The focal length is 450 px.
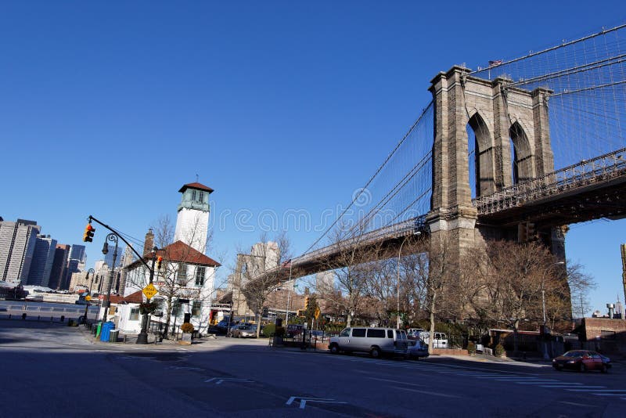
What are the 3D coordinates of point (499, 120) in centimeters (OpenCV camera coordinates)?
(2352, -1120, 5688)

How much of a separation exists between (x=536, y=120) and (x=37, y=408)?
6384 centimetres

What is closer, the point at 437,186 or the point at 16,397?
the point at 16,397

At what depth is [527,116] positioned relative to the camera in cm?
6022

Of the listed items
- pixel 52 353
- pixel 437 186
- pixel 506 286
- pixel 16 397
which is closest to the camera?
pixel 16 397

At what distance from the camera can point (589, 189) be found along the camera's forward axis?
126ft

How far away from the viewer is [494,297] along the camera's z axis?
43156 millimetres

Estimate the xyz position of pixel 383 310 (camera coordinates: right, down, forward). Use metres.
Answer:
(7.29, 10.54, 46.94)

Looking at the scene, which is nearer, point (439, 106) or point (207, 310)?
point (207, 310)

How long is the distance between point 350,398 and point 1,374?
925 centimetres

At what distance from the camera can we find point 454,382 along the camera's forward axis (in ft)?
52.7

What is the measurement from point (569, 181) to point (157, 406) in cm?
4200

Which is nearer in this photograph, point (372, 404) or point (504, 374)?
point (372, 404)

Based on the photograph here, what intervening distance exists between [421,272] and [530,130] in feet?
94.5

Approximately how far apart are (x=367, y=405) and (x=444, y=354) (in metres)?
27.7

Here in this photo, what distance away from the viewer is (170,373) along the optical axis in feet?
47.1

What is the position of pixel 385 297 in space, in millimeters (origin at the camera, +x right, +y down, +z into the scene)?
(8036, 9774, 50094)

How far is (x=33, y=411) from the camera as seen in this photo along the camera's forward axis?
7.97 m

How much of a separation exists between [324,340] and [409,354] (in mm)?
15961

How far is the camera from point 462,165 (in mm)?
49938

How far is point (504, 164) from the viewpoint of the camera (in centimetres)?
5466

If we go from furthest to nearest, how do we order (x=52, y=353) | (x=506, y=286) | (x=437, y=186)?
(x=437, y=186) → (x=506, y=286) → (x=52, y=353)

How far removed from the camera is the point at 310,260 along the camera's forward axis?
71.2m
